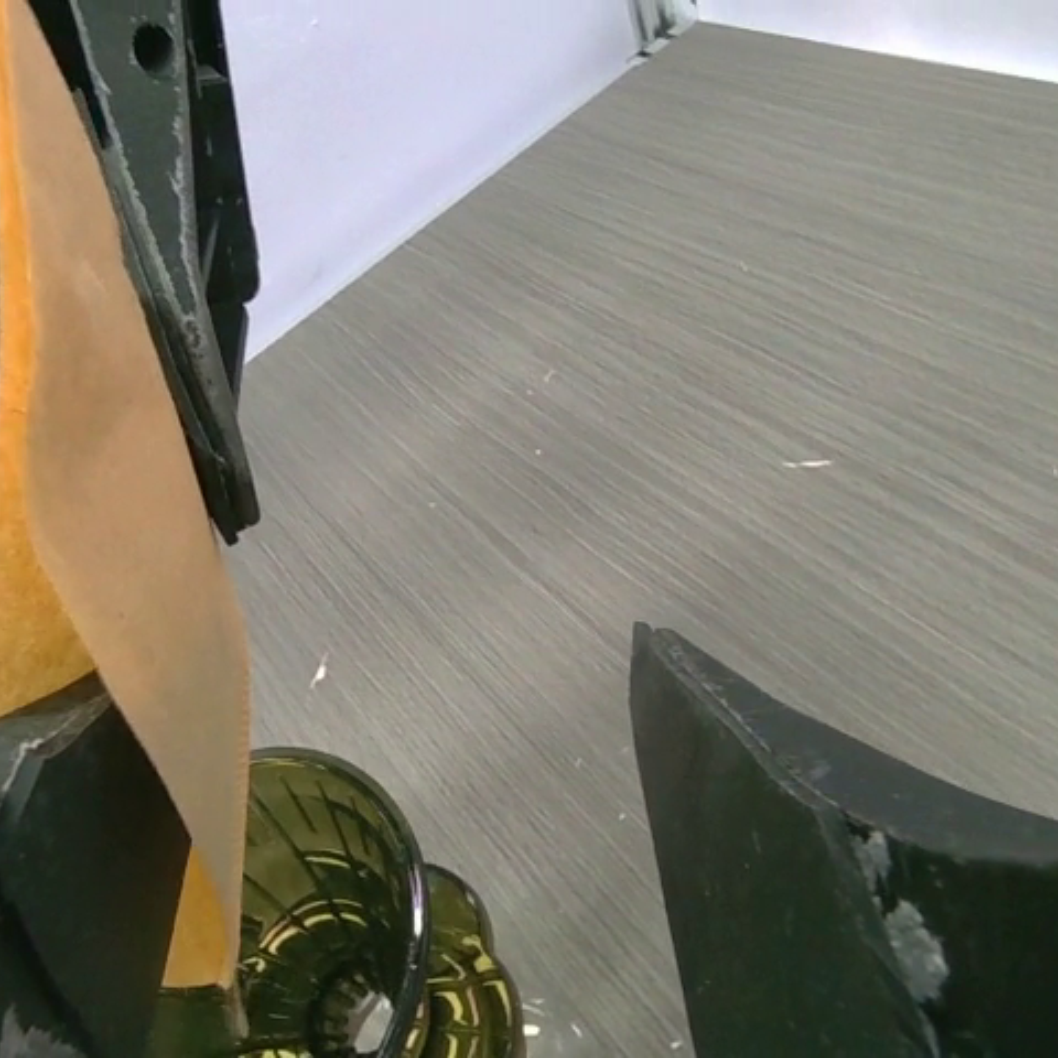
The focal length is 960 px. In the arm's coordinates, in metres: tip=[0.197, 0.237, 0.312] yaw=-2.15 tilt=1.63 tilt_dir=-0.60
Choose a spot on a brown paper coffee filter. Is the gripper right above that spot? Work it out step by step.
Brown paper coffee filter: at (109, 594)
Where the gripper would land: (422, 640)
Offset right in the image ≈ -0.012 m
Offset up in the image ≈ -0.027 m, ignoring height (the point only appears above the landing spot because of the viewpoint)
Image right, in the arm's axes = (cos(yaw), sin(yaw)) = (cos(-2.15), sin(-2.15)) = (-0.547, -0.837)
Image up, in the arm's axes = (-sin(yaw), cos(yaw)) = (0.837, -0.547)
Move = offset right · image right + offset up · image up = -0.012 · (-0.547, -0.837) + (-0.027) · (0.837, -0.547) = (-0.016, 0.025) m
Goal = tip + move = (0.197, 0.237) + (-0.016, 0.025) = (0.181, 0.262) m
Length of the move = √((-0.016)² + 0.025²) = 0.030 m
Lined up (within 0.02 m)? 0.030 ≥ 0.02, so no
